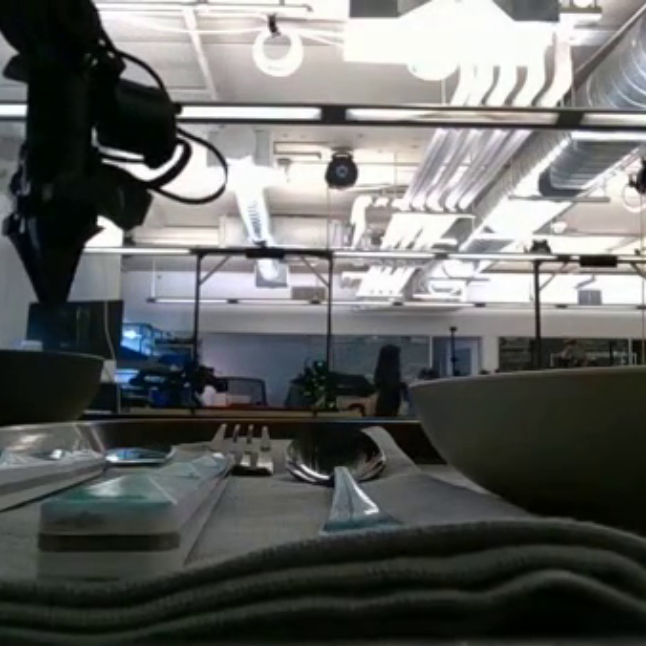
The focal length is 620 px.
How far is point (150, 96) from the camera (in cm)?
60.0
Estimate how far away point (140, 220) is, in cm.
59.4
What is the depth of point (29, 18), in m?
0.529
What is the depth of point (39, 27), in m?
0.535
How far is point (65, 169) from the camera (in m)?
0.477
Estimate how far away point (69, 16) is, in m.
0.539
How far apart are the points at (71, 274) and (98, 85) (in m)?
0.181
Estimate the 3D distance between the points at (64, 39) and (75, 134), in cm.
8.2
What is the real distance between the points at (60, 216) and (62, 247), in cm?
3.1
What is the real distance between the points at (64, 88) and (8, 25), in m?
0.078
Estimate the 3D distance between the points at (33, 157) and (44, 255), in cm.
8.9
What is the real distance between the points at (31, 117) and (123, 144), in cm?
8.3
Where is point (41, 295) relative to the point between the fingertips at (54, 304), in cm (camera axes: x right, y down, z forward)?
-1.7, -0.9, 1.1
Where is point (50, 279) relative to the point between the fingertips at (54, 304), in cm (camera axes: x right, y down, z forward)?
0.8, -1.9, -2.8
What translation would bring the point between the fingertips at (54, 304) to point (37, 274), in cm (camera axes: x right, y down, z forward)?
-2.1, -2.9, 1.2
